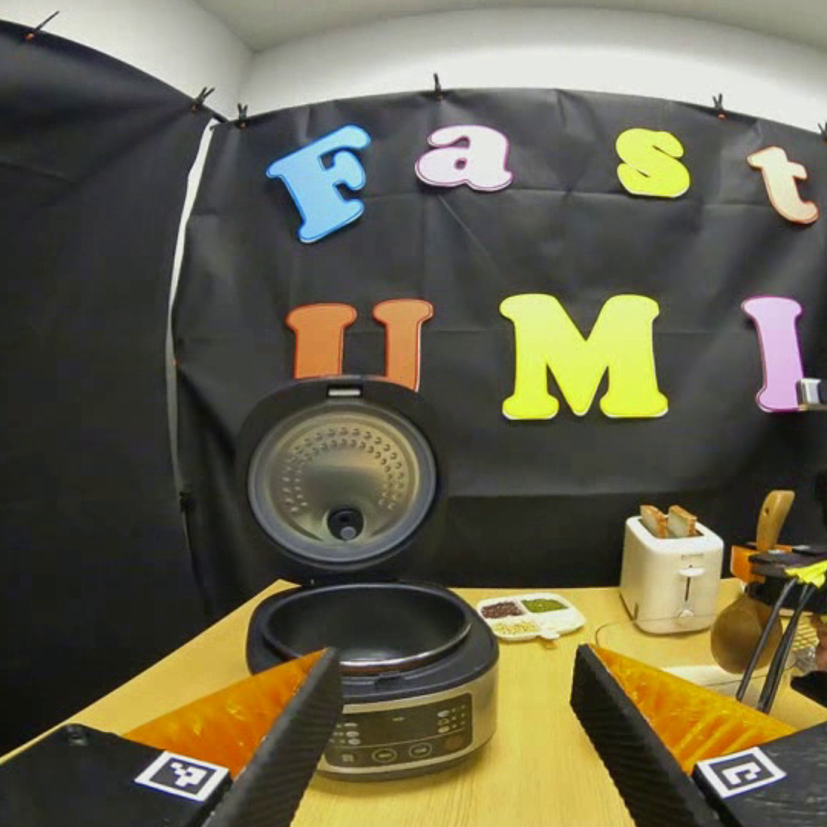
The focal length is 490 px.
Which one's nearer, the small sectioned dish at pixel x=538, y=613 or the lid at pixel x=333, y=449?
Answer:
the lid
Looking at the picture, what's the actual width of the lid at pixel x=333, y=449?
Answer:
about 0.197m
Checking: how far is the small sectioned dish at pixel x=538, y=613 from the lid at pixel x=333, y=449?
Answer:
about 0.442m
